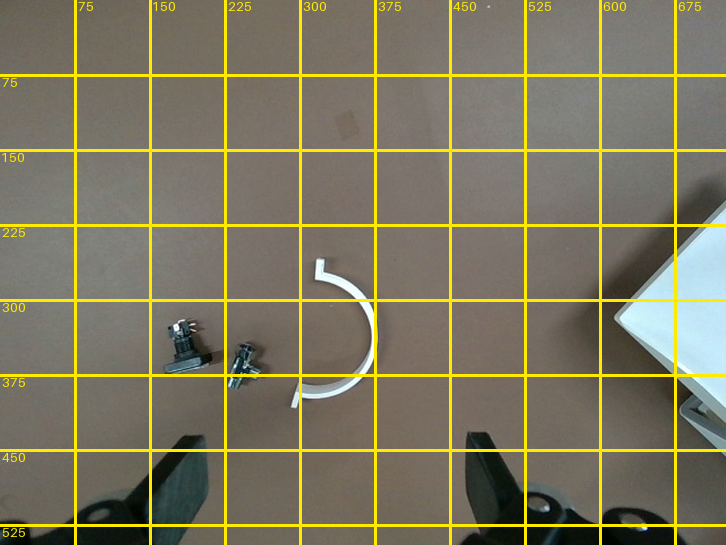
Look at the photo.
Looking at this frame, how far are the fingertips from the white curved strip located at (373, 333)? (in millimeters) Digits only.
399

